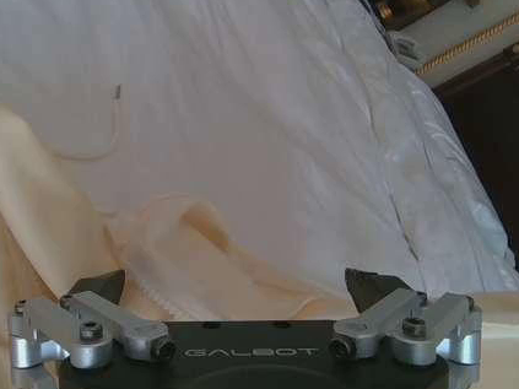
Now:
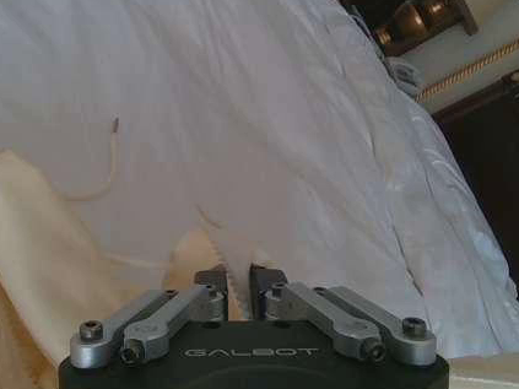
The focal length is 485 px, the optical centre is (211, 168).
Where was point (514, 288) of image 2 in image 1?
[513, 258]
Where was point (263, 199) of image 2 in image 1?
[261, 165]
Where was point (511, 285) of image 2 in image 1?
[509, 255]
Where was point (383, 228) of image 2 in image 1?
[380, 197]
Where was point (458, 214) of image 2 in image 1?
[455, 184]
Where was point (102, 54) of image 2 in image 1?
[104, 25]
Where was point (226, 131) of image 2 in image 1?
[224, 101]
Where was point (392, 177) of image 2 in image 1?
[389, 148]
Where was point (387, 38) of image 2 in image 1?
[387, 12]
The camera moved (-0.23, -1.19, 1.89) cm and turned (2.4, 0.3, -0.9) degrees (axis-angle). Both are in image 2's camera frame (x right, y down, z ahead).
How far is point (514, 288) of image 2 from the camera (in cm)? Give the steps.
Match in image 1: (513, 258)
Lens distortion: small
Without the rotation = (513, 258) rotated by (-2.4, -0.3, 0.9) degrees = (511, 284)
Disparity in y = 284 − 288 = -4 px, too small to triangulate
Depth by eye ≈ 168.0 cm
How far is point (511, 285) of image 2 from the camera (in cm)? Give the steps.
Match in image 1: (509, 255)
Lens distortion: small
Without the rotation = (509, 255) rotated by (-2.4, -0.3, 0.9) degrees = (506, 281)
Disparity in x = 506 − 511 = -5 px, too small to triangulate
Depth by eye ≈ 167.7 cm
